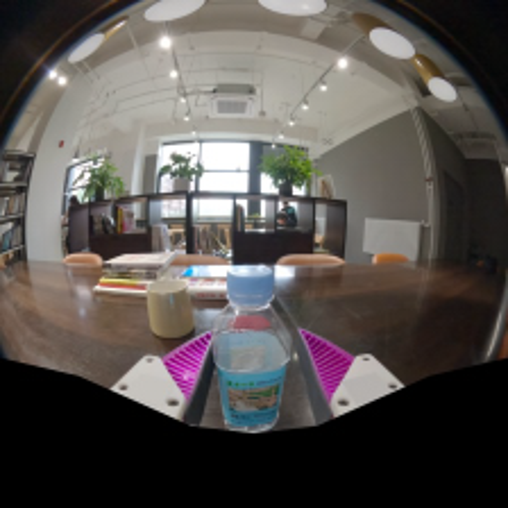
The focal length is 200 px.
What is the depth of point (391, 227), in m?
2.963
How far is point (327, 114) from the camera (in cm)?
413.1
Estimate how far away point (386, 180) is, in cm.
300.3
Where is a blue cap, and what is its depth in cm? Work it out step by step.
Location: (250, 286)
Endpoints: (227, 285), (273, 285)
Apparent size = 273 - 227 = 46 px
Actual size ≈ 2.9 cm
Depth = focal length × actual size / apparent size = 200 × 2.9 / 46 = 12.6 cm
